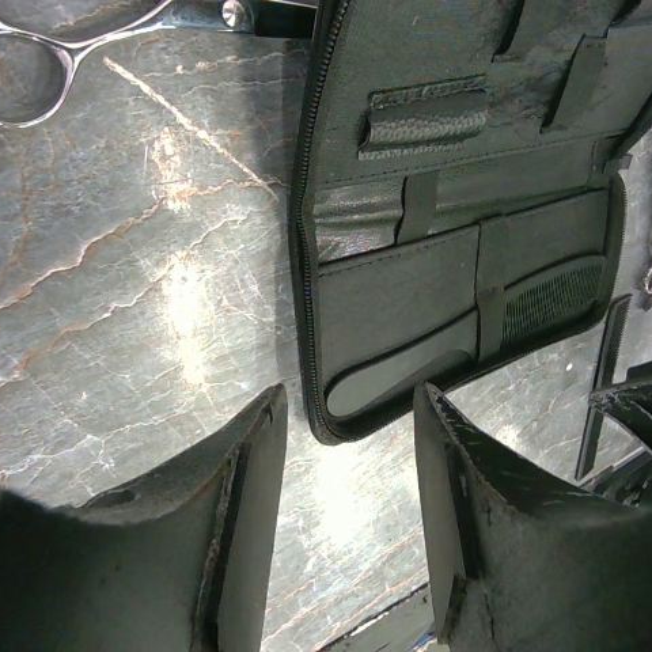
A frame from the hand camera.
the case located at <470, 129> distance (gripper tips)	12 centimetres
